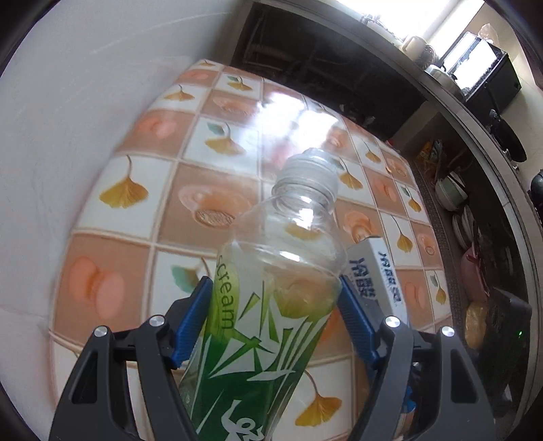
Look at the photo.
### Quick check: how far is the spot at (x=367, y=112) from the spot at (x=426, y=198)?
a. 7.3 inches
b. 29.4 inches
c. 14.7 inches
b

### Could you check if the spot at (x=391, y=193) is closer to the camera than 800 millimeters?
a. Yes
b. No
a

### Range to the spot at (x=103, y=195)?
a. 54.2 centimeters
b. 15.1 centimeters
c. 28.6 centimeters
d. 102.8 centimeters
b

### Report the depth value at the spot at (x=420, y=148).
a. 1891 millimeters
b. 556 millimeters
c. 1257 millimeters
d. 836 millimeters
d

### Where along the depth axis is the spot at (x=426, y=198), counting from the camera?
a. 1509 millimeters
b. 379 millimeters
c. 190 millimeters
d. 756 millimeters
d

